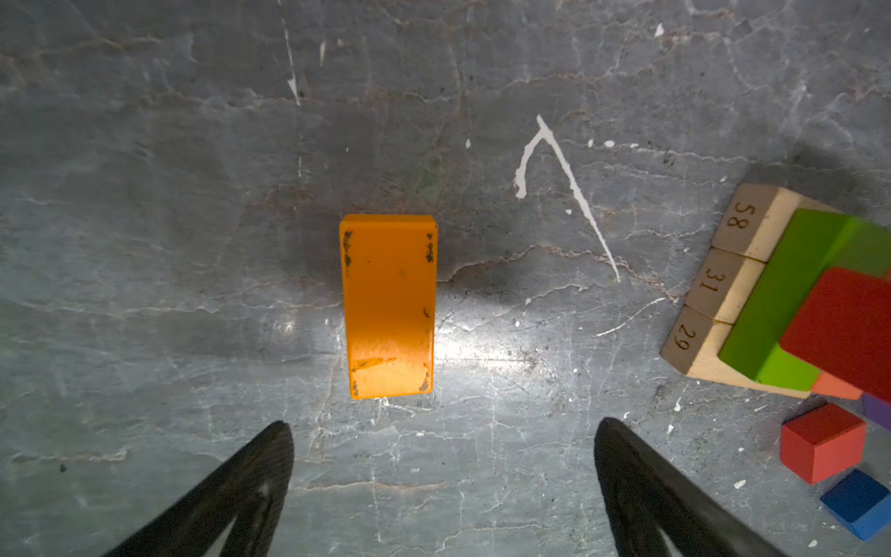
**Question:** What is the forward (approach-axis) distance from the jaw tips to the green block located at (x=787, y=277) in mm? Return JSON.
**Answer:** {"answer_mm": 35}

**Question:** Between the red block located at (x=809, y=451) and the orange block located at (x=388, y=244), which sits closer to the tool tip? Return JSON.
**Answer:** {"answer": "orange block"}

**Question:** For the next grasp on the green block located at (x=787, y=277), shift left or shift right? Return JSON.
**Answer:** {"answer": "right"}

